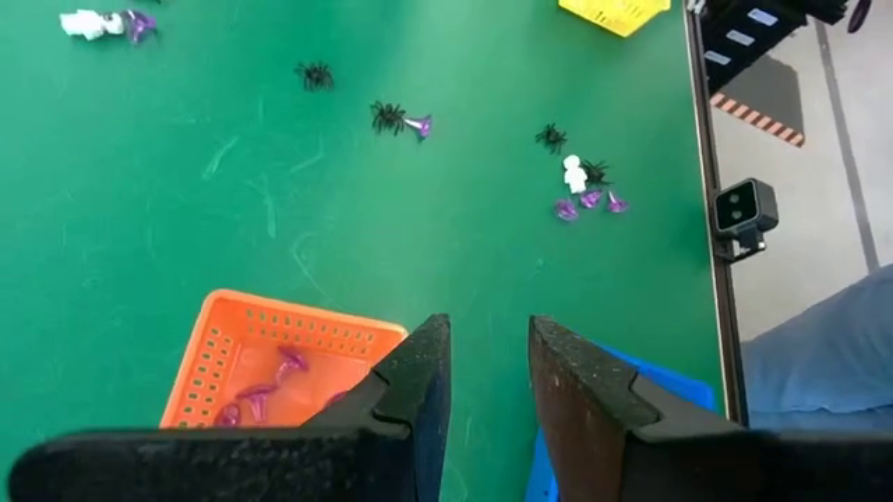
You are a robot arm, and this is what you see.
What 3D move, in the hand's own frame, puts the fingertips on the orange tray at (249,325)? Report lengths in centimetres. left: 12.9 centimetres, down: 7.4 centimetres, forward: 13.7 centimetres
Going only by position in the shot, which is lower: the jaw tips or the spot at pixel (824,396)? the spot at pixel (824,396)
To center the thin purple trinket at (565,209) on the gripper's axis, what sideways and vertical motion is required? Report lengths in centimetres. right: 9.1 centimetres, down: 4.4 centimetres
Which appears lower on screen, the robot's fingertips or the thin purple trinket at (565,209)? the robot's fingertips
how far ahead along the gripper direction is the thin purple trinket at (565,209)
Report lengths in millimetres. around 294 millimetres
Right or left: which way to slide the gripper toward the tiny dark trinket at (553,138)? right
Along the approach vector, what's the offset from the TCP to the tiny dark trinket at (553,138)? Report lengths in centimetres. around 34.1 centimetres
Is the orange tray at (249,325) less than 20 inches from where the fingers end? yes
